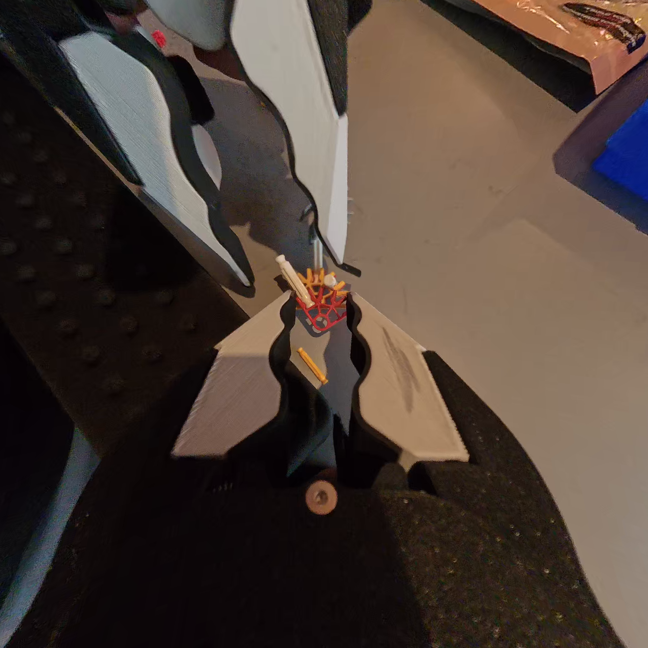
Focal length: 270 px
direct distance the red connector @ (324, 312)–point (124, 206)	14.0 centimeters.
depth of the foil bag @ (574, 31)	20.7 centimeters.
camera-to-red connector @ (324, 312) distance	15.8 centimeters.
